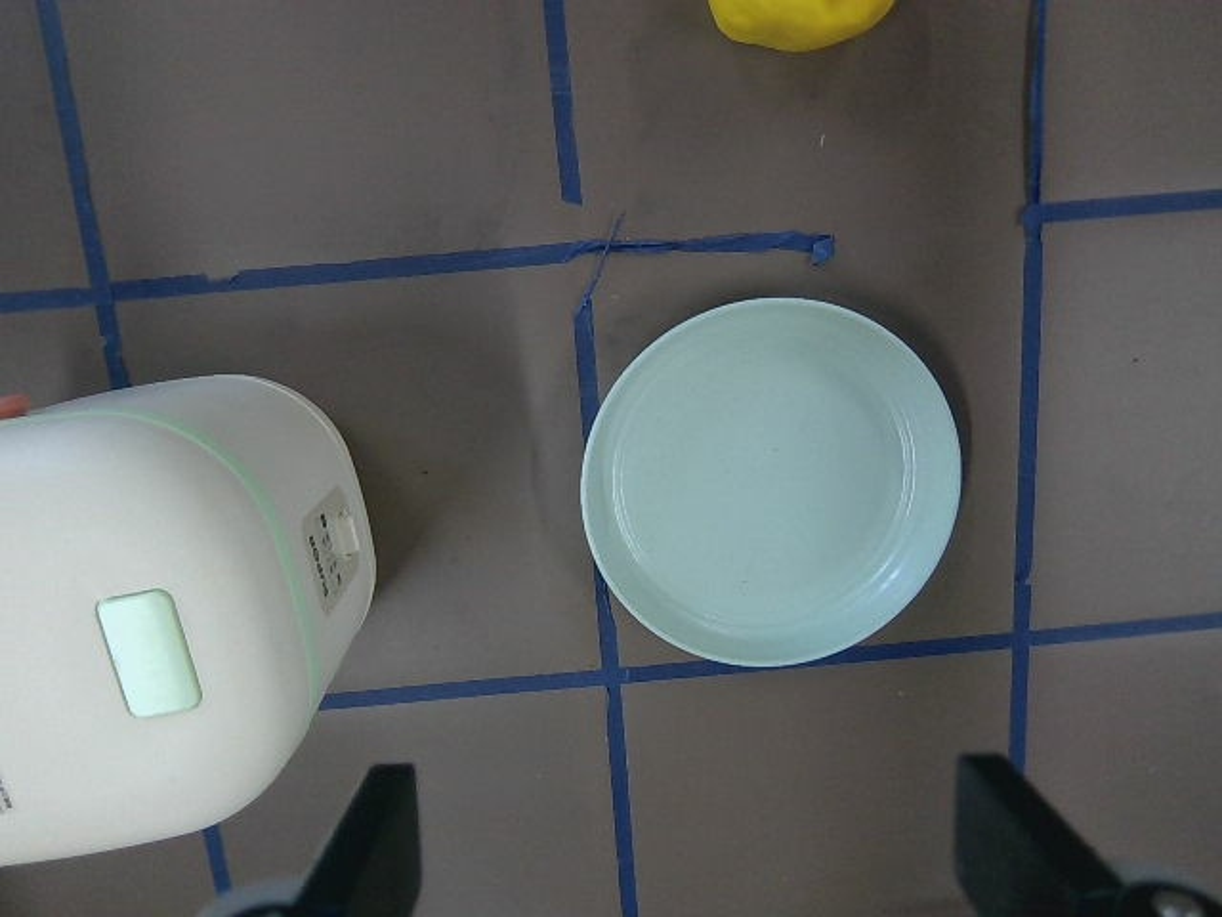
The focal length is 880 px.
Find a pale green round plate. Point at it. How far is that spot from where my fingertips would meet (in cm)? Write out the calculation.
Where the fingertips would meet: pixel (682, 784), depth ≈ 16.0 cm
Pale green round plate: pixel (770, 472), depth ≈ 47.8 cm
Ahead = object depth − fingertip depth = 47.8 − 16.0 = 31.8 cm
Right of the fingertips ≈ 6.9 cm
Down from the fingertips ≈ -4.9 cm
Distance = √(ahead² + right² + down²) = √(31.8² + 6.9² + (-4.9)²) = 32.9 cm
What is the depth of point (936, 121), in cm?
44.6
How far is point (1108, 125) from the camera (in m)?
0.449
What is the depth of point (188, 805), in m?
0.318
